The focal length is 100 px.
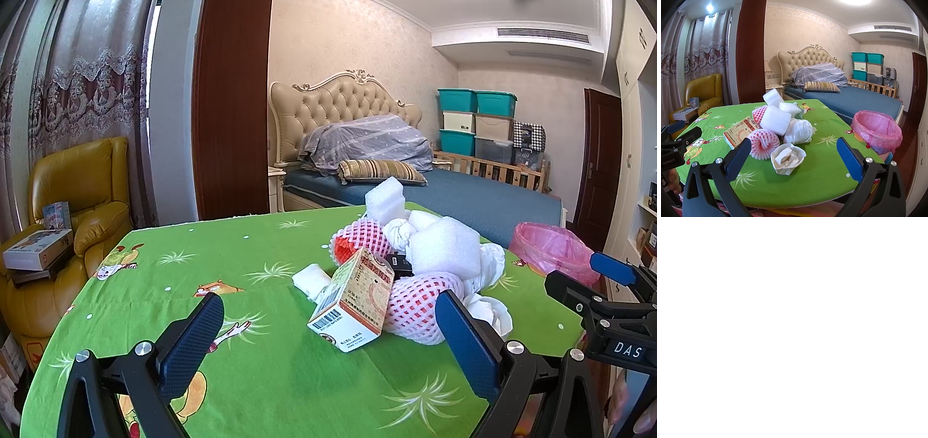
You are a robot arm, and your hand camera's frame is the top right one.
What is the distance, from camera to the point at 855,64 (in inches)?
110.25

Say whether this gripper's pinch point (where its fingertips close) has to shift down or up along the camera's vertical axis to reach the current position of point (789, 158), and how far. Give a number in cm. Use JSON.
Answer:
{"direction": "down", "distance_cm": 6.5}

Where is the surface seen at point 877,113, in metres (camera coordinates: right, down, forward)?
(0.412, 0.017, 0.383)

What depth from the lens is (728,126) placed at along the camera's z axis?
36.8 centimetres

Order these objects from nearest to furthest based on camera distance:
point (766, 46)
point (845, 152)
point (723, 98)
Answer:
1. point (845, 152)
2. point (723, 98)
3. point (766, 46)

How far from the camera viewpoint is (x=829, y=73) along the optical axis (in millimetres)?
1904

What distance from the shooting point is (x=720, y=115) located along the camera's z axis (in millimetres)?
471

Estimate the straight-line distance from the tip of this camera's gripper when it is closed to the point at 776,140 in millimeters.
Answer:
112

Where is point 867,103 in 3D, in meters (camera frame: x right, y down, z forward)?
(0.880, -0.088, 1.013)

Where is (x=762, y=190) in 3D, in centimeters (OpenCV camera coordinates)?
(-6.1, 15.6, 15.0)

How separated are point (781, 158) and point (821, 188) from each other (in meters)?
0.105

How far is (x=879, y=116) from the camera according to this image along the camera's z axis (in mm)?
373

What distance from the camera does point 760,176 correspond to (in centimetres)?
18.0

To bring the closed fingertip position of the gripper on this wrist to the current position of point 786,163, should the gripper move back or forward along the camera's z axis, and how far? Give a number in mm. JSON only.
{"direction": "forward", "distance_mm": 62}

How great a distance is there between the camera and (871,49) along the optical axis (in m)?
2.625

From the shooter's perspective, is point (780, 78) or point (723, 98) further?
point (780, 78)

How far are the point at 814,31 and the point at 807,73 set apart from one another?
147.4cm

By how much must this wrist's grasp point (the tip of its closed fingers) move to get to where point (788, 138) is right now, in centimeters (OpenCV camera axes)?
(-1.5, 3.1, 11.2)

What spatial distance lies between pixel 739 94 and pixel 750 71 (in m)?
0.233

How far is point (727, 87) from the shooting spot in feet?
5.197

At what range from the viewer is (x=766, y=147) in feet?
0.718

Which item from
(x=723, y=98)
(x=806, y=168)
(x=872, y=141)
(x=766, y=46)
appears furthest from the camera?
(x=766, y=46)

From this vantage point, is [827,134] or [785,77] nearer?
[827,134]

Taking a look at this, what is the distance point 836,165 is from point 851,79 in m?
3.645

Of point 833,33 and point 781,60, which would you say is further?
point 833,33

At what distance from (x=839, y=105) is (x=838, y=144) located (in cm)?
94.8

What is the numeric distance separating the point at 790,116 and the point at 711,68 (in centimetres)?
206.9
